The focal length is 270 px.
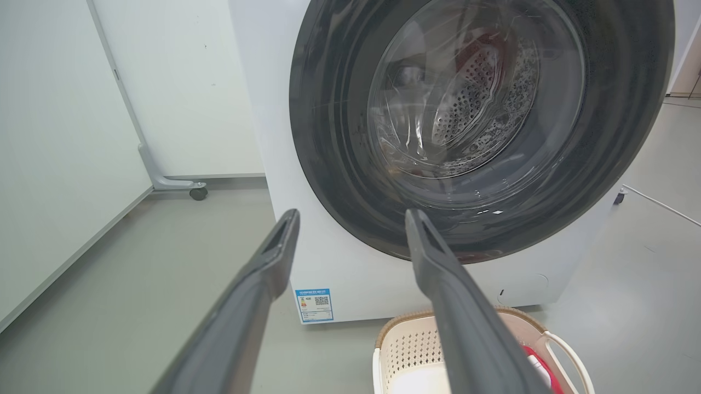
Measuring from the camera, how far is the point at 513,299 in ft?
1.768

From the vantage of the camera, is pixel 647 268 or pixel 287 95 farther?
pixel 647 268

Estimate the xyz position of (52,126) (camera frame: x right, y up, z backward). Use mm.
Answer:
(-693, 150, -587)

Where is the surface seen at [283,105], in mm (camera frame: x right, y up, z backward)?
(-83, 105, -335)

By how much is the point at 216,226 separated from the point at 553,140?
0.894 meters

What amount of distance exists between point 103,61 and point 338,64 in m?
0.840

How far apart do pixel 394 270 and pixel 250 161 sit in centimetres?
71.5

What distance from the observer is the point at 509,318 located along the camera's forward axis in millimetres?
435

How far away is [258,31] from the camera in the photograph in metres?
0.296

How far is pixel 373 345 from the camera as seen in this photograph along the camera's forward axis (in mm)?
531

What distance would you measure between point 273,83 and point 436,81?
0.695 feet

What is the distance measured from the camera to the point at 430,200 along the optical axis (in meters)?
0.406

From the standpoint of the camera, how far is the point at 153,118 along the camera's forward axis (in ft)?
2.860

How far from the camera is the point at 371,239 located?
402 millimetres

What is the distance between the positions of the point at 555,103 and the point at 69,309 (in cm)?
106.5

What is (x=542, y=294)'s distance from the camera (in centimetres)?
53.9

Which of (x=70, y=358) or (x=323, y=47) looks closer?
(x=323, y=47)

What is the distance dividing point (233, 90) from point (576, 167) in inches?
34.57

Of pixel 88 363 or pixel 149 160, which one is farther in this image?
pixel 149 160

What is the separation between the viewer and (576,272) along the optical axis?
66.7cm

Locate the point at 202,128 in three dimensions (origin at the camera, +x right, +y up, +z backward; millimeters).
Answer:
(-498, 208, -904)

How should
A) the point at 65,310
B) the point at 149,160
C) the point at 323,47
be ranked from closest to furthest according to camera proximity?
the point at 323,47 → the point at 65,310 → the point at 149,160

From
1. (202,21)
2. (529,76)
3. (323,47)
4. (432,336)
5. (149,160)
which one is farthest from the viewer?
(149,160)
